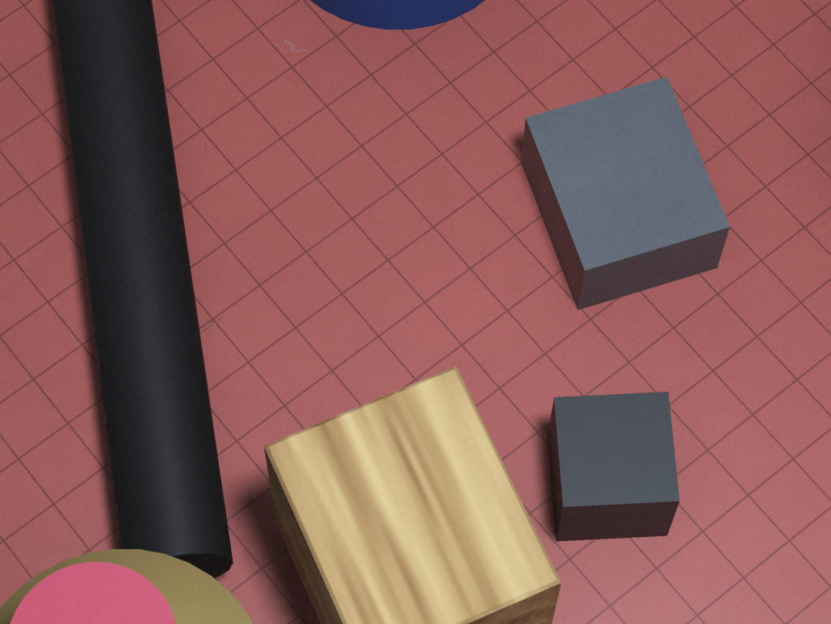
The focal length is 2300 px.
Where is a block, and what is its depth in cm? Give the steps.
Position in the image: (612, 466)
Opposite edges: (550, 469), (675, 463)
Apparent span = sqrt((675 - 550)^2 + (469 - 463)^2) = 125 px
Actual span: about 3.0 cm
Depth = focal length * actual span / apparent span = 2300 * 3.0 / 125 = 55.2 cm
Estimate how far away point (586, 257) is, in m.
0.544
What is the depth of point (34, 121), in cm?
58.5
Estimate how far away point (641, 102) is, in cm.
56.0
